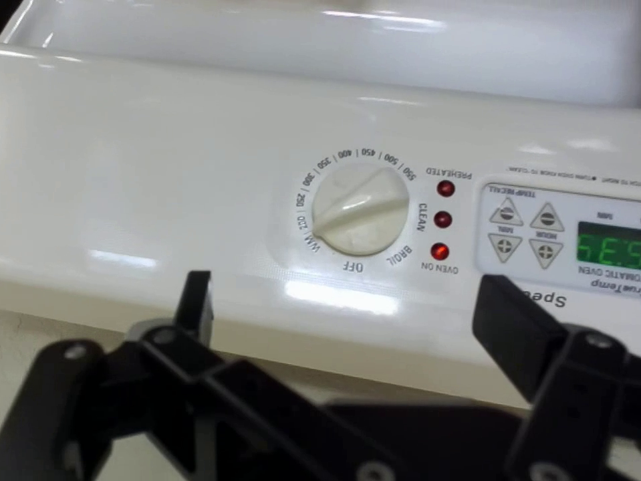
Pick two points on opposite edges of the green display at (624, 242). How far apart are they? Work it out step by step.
Real span: about 2.1 cm
Edge pixels: (621, 267), (626, 227)
Span in pixels = sqrt((626 - 621)^2 + (267 - 227)^2) = 40 px
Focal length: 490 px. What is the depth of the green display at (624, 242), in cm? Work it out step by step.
Depth = focal length * real span / span in pixels = 490 * 2.1 / 40 = 25.7 cm
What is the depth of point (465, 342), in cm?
25.4
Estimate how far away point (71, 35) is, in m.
0.410
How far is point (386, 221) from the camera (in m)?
0.258
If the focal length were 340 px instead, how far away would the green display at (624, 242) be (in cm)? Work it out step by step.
Depth = focal length * real span / span in pixels = 340 * 2.1 / 40 = 17.9 cm
